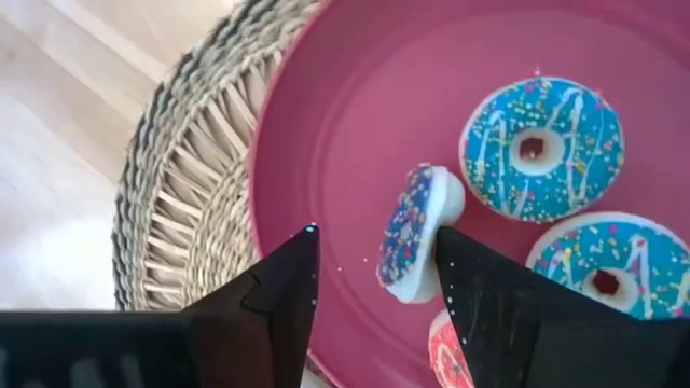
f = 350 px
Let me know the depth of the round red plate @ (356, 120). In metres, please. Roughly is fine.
Roughly 0.15 m from the viewpoint.
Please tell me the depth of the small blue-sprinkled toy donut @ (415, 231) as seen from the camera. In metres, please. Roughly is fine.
It's about 0.11 m away.
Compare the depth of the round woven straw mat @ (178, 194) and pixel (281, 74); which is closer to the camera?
Pixel (281, 74) is nearer the lens.
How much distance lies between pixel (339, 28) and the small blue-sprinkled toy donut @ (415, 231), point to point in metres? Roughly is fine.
I get 0.08 m.
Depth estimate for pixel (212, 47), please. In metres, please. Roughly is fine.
Its depth is about 0.18 m.
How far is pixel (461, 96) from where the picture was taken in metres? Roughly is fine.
Roughly 0.13 m from the viewpoint.
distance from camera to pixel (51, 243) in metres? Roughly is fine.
It's roughly 0.28 m from the lens.
